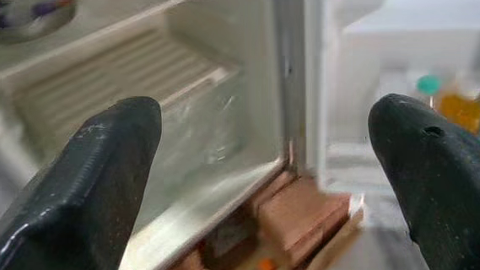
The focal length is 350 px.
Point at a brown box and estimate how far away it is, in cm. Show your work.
Location: (301, 216)
Endpoints: (283, 188), (327, 238)
Apparent size = sqrt((327 - 283)^2 + (238 - 188)^2) = 67 px
Real size ≈ 14.7 cm
Depth = focal length * real size / apparent size = 350 * 14.7 / 67 = 76.8 cm
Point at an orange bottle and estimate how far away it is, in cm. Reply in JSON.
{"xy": [461, 105], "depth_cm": 51.3}
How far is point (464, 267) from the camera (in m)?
0.064
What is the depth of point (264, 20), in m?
0.551
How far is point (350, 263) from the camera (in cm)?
80.1
